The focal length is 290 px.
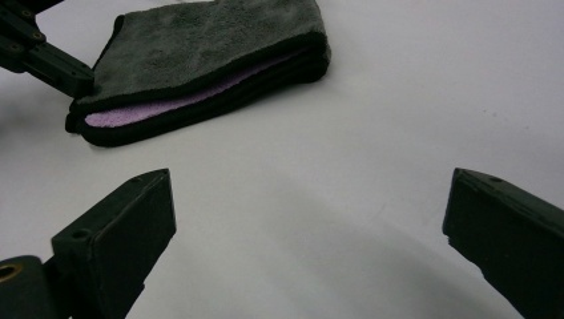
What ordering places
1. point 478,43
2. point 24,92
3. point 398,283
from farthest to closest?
point 24,92 → point 478,43 → point 398,283

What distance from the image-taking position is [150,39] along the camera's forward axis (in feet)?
0.831

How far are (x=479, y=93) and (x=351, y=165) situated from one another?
86 millimetres

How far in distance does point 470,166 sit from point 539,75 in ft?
0.253

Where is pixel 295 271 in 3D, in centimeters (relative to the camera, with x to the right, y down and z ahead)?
(0.6, 5.0, 12.9)

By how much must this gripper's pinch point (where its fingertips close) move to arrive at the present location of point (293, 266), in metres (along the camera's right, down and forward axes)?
(-0.003, 0.042, 0.018)

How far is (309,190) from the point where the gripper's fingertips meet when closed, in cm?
4.2

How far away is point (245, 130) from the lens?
0.627 ft

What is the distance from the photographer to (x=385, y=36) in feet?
0.709

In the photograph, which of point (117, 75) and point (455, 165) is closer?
point (455, 165)

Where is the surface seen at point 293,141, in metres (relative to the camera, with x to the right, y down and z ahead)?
(0.007, -0.011, 0.176)

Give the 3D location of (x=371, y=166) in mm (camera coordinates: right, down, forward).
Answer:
(47, 4, 152)

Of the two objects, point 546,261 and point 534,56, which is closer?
point 546,261

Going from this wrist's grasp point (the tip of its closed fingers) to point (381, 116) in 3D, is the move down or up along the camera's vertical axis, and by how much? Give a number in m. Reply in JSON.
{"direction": "up", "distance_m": 0.032}

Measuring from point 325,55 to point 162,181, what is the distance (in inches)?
5.95

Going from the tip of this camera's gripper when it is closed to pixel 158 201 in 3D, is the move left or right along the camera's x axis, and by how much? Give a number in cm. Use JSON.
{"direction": "left", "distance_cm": 4.3}

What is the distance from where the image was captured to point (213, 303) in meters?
0.129

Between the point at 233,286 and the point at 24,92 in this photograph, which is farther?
the point at 24,92

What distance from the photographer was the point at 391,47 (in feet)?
0.680

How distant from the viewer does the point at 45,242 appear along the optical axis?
0.572 ft

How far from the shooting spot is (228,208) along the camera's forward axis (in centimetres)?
15.8

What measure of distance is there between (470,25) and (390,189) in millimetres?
146

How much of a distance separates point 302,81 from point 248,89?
0.039 m

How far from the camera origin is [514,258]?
0.223 ft

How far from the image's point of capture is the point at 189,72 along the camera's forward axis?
20.4 centimetres

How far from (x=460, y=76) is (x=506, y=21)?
6.3cm

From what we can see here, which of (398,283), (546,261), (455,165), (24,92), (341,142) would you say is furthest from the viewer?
(24,92)
